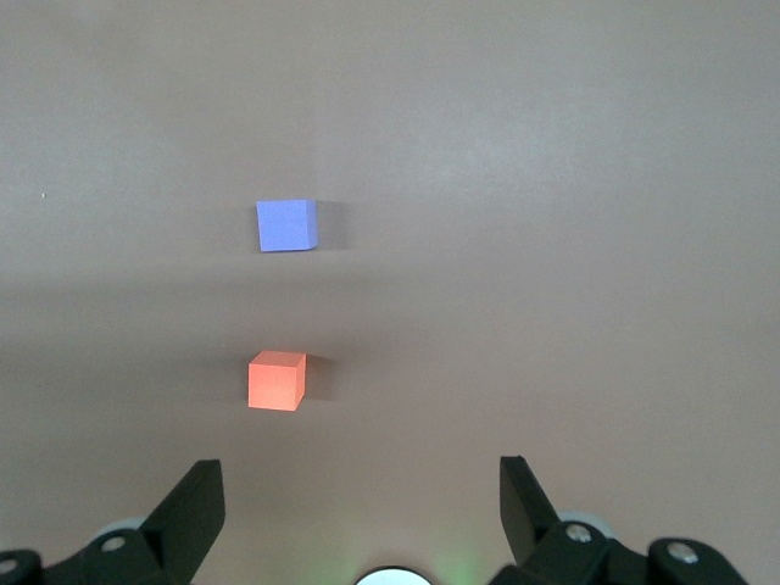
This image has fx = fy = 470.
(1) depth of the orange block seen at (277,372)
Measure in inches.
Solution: 23.8 inches
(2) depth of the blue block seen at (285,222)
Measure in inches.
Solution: 22.3 inches
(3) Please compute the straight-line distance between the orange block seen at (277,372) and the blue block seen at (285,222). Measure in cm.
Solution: 19.1 centimetres
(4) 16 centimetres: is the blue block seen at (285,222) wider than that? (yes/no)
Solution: No
